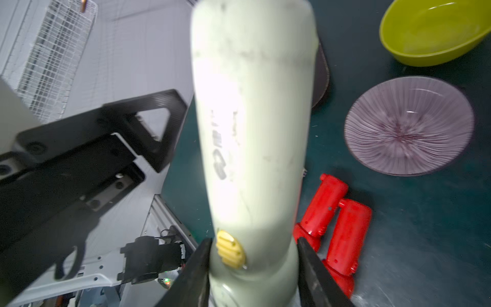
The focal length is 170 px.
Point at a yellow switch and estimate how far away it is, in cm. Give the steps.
Position in the image: (230, 252)
Opposite edges: (220, 230), (239, 268)
Size in pixels = sqrt((239 - 220)^2 + (268 - 230)^2) = 42 px
Actual size ≈ 1.7 cm
Depth = focal length * actual size / size in pixels = 170 * 1.7 / 42 = 6.9 cm
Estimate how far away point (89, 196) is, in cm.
10.7
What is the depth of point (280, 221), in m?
0.067
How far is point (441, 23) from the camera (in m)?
0.238
